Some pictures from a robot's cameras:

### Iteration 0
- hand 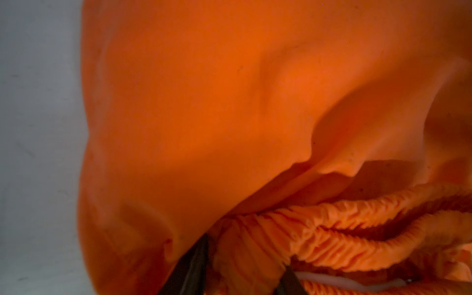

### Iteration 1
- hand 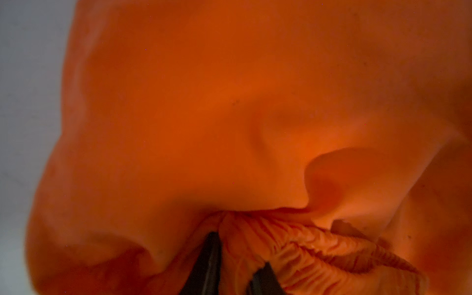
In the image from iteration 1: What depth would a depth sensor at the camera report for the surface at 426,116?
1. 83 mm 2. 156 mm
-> 1.
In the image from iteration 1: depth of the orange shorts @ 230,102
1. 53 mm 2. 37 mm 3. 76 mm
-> 3.
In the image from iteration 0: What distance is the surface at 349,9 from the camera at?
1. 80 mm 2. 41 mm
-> 1.
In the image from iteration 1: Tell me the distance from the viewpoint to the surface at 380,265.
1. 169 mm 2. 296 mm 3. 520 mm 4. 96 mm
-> 4.
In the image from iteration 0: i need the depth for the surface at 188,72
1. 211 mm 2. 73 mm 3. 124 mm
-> 2.
